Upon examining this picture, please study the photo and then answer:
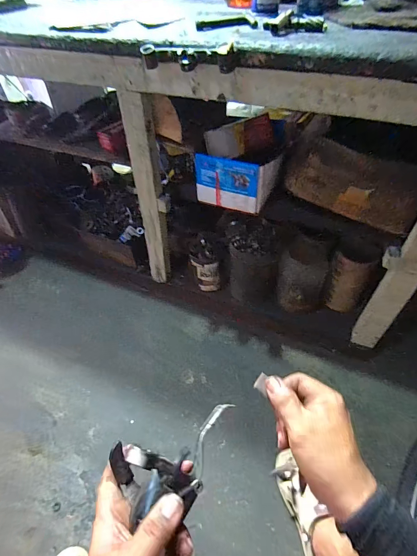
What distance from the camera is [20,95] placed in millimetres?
1664

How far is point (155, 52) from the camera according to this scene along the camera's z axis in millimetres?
607

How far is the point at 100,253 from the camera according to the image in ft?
4.042

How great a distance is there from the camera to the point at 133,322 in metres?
1.150

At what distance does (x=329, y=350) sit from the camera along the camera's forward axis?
1.016 metres

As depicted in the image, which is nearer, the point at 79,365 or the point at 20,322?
the point at 79,365

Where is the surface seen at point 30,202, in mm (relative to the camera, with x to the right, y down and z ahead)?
(-769, -327, 1336)

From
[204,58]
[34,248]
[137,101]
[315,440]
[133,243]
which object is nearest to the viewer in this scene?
[315,440]

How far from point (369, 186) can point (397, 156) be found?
0.286 feet

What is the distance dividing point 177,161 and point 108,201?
1.547ft

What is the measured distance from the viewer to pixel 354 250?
920 mm

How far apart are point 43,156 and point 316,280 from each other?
1279 millimetres

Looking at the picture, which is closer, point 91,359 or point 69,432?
point 69,432

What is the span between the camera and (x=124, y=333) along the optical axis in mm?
1119

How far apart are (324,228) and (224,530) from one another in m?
0.841

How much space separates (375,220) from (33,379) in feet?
3.627

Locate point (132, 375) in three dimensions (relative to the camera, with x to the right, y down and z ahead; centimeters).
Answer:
(-24.1, 31.3, 98.6)

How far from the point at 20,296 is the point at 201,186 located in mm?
906

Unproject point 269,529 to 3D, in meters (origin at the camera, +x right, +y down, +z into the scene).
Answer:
(0.147, 0.606, 0.744)

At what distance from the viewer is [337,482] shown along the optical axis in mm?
289

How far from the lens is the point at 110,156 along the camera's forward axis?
1.053m

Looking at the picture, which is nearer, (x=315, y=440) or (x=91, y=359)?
(x=315, y=440)

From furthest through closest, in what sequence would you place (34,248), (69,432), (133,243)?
(34,248)
(133,243)
(69,432)
